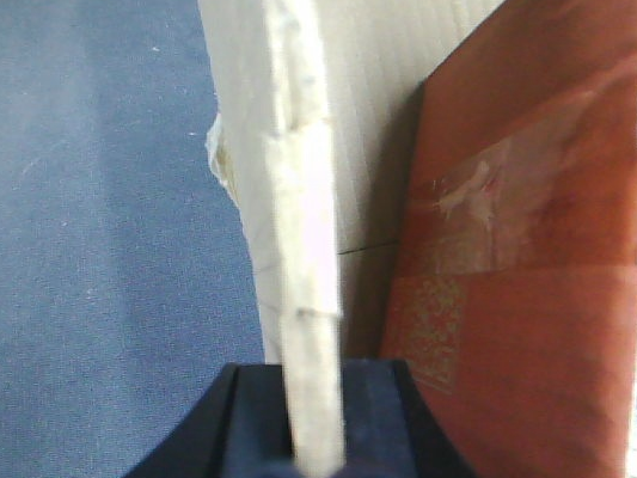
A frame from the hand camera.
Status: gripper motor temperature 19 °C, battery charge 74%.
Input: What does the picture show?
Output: A close-up of the pale edge of what looks like a cardboard box, with a shiny orange-red item on one side, a blue surface on the other and dark gripper fingers at the bottom.
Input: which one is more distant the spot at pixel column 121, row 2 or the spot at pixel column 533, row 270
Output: The spot at pixel column 121, row 2 sits farther back.
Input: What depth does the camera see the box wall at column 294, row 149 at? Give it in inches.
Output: Maybe 3.2 inches.
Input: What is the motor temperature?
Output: 19 °C
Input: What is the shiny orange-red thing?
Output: It looks like a glossy package or packet, though its contents can't be seen.
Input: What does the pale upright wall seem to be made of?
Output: It seems to be made of cardboard.
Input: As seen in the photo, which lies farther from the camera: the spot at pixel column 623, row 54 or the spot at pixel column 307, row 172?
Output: The spot at pixel column 623, row 54 lies farther out.
